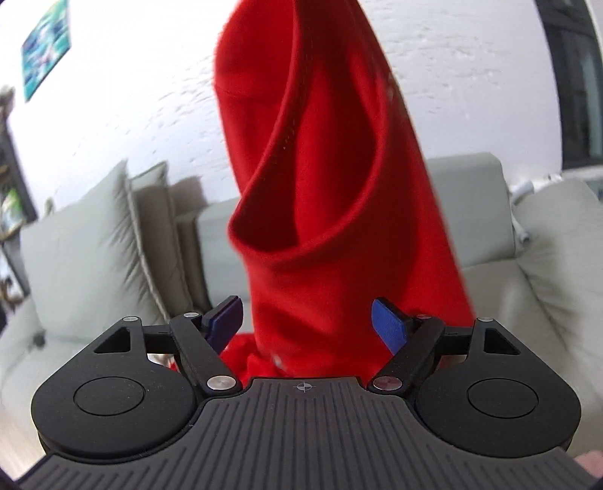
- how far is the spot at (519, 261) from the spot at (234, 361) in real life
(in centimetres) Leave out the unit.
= 65.1
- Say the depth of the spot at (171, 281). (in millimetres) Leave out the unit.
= 697
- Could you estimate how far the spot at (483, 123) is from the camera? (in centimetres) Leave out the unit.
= 59.7
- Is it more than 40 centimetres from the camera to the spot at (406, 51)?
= Yes.
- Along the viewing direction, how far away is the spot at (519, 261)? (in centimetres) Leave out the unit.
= 53.5
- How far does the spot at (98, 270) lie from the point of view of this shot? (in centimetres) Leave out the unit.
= 58.2
